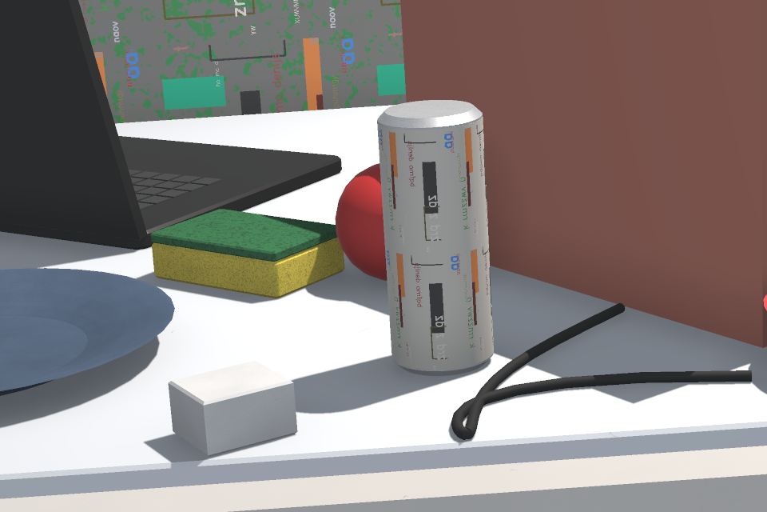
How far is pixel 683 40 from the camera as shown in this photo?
0.96 metres

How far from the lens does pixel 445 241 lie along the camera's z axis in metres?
0.93

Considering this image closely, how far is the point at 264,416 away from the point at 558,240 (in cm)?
27.3

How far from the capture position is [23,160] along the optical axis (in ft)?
4.07

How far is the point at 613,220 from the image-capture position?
3.405ft

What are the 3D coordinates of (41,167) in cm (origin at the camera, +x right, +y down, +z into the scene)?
(-22.6, -5.8, 123.4)

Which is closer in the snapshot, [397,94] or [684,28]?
[684,28]

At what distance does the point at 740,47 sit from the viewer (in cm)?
93.3

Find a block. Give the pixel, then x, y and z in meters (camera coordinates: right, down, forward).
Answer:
[232,407], at (-0.070, 0.070, 0.865)

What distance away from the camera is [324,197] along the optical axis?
133.2cm

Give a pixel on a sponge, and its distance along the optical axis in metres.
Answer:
(248, 253), 1.102 metres

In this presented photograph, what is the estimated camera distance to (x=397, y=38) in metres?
1.62

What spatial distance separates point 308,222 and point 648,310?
23.2 centimetres

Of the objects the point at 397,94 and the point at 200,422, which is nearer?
the point at 200,422

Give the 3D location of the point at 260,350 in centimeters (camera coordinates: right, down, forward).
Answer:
(-6.6, 5.1, 101.0)

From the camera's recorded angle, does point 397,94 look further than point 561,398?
Yes

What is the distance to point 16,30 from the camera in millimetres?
1179

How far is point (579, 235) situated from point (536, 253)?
1.68 inches

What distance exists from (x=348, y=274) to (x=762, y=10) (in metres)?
0.33
